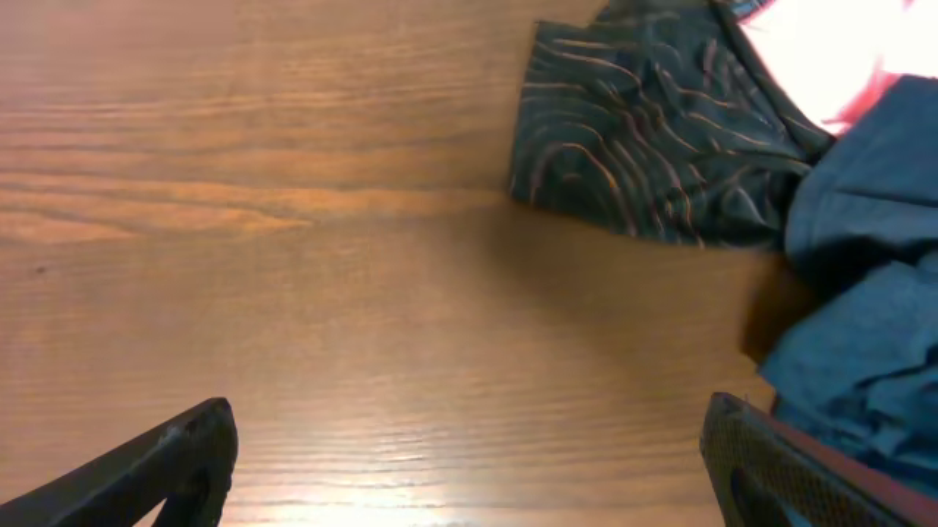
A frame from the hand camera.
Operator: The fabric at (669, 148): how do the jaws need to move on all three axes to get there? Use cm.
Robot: 12 to the right; 2 up; 21 forward
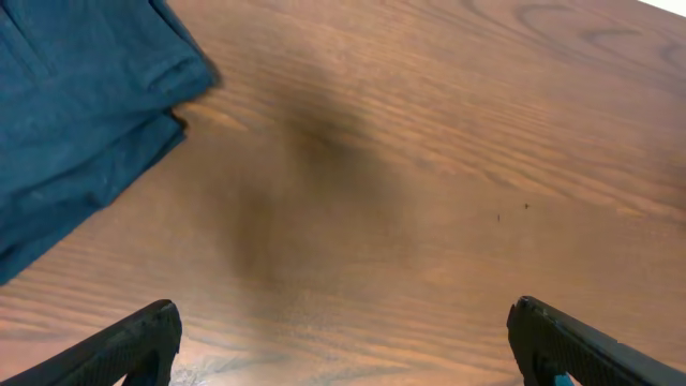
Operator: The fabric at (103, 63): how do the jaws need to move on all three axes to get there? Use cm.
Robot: 18 to the left; 5 up; 20 forward
